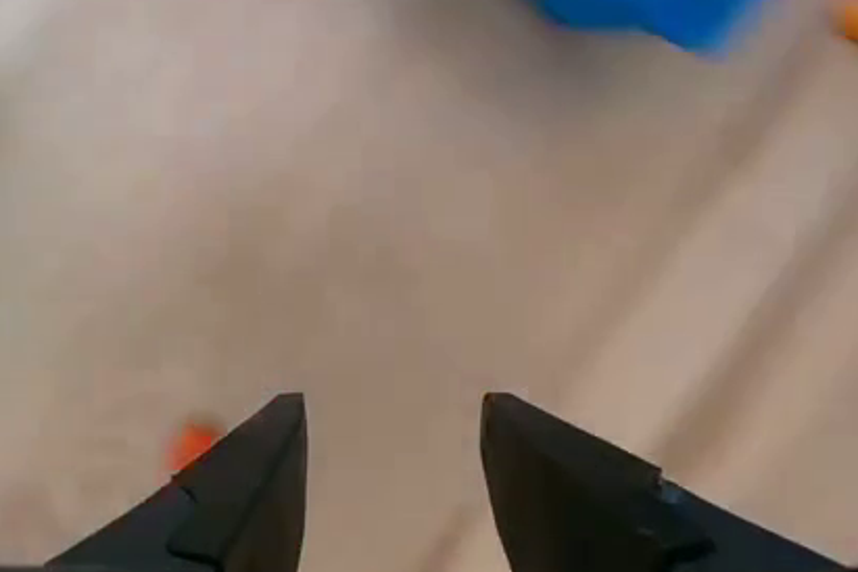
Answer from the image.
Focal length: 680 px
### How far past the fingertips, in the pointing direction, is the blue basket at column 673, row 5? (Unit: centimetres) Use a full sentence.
The remaining forward travel before the fingers are even with the blue basket at column 673, row 5 is 7.1 centimetres.

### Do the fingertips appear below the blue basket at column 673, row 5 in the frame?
Yes.

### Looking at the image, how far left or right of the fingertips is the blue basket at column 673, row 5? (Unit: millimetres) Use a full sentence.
The lateral shift required before the jaws line up with the blue basket at column 673, row 5 is 67 millimetres right.

